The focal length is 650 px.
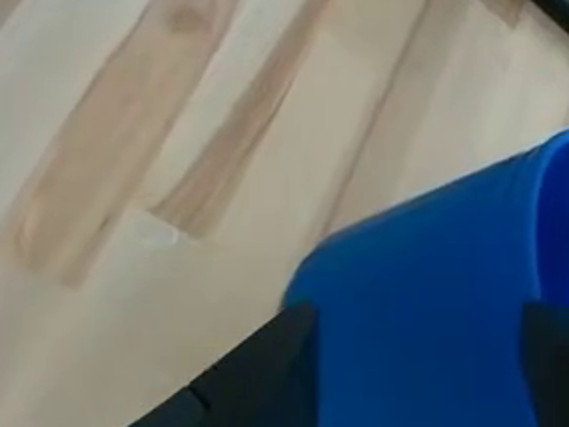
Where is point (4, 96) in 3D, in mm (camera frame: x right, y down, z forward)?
(-124, -53, 312)

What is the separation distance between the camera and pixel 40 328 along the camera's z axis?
0.996ft

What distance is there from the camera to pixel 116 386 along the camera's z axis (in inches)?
12.29

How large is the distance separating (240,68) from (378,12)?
10.5 cm

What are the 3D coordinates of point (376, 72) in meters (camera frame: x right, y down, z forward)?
(0.057, -0.087, 0.398)

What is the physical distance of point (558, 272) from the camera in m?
0.182

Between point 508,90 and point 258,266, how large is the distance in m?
0.226

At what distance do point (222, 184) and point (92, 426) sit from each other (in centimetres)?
13.0

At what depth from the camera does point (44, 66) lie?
32.1 cm

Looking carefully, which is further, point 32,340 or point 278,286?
point 278,286

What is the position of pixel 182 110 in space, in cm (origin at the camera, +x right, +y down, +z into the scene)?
(-5.1, -5.3, 34.5)

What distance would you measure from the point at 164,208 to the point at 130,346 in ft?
0.223

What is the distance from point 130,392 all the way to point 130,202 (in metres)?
0.089

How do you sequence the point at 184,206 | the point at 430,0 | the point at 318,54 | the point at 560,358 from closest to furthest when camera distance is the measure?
the point at 560,358 < the point at 184,206 < the point at 318,54 < the point at 430,0

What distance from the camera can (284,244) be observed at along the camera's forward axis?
356 millimetres

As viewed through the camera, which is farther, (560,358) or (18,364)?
(18,364)

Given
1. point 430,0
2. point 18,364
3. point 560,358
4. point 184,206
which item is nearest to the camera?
point 560,358

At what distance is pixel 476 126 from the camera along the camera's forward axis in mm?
425

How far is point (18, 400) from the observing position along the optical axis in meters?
0.296

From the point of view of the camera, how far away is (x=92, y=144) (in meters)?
0.325

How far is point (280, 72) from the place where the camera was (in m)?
0.370

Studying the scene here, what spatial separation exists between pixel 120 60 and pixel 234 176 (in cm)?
7.9

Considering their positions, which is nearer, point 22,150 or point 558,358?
point 558,358
